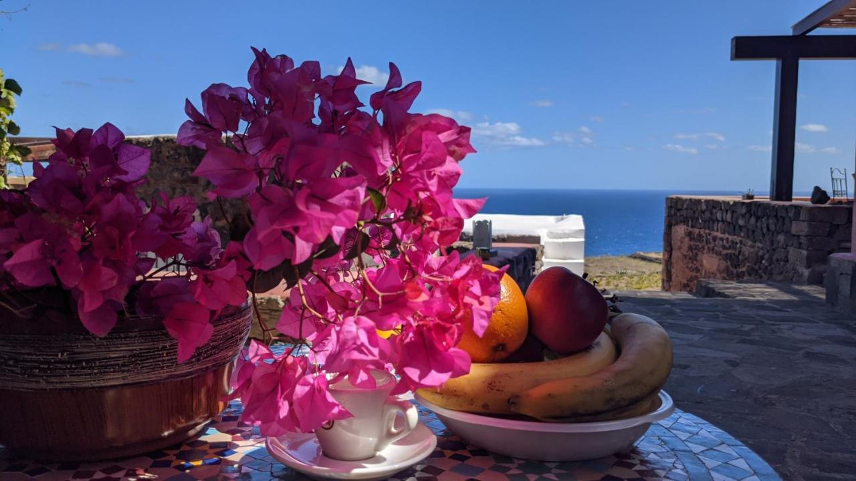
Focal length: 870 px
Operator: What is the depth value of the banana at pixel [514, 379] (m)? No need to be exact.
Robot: 0.70
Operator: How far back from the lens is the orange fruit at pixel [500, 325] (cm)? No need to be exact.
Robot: 73
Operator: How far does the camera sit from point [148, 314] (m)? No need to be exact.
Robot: 0.59
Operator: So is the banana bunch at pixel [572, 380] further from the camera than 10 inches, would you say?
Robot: yep
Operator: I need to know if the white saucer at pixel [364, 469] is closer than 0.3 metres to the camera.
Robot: nope
